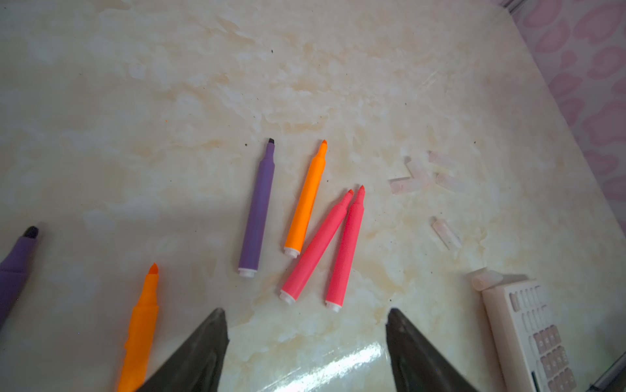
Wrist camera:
Seen from the wrist camera, should the robot steer its gripper left or right to retreat from the pen caps at pixel (420, 173)?
1) left 2) right
1

Sharing only one half of the picture, left or right, which half would mostly show the pen caps at pixel (420, 173)?
1) right 2) left
1

